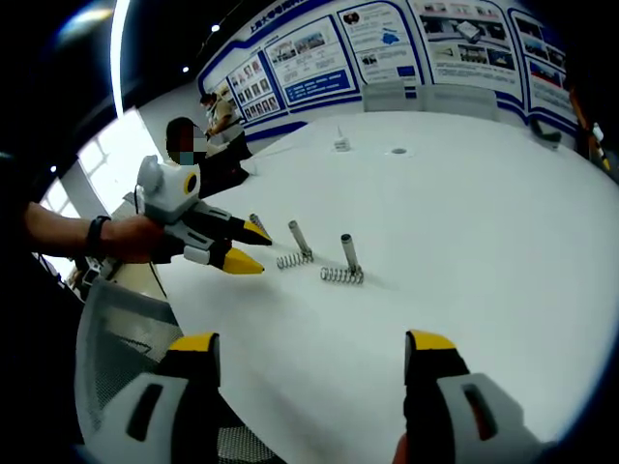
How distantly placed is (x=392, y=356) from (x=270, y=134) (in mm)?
3699

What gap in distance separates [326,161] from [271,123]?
3.095 meters

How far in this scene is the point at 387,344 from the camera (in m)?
0.167

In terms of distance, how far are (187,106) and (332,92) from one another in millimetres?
3602

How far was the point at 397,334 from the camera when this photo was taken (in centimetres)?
17.1

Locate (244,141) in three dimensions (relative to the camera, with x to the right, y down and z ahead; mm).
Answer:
(-877, -1251, 2275)

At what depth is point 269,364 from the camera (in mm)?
186

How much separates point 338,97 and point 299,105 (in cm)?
67.0

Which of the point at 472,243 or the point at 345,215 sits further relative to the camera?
the point at 345,215

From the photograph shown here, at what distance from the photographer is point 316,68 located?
1812 millimetres

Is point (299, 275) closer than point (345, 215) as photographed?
Yes

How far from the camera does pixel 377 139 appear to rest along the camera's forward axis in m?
0.561

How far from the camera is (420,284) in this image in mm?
201

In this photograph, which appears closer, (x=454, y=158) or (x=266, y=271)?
(x=266, y=271)

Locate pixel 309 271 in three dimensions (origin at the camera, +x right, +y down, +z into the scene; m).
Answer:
(-0.005, 0.042, 0.269)

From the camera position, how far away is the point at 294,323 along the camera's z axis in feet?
0.713

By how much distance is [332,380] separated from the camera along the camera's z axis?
0.158 metres
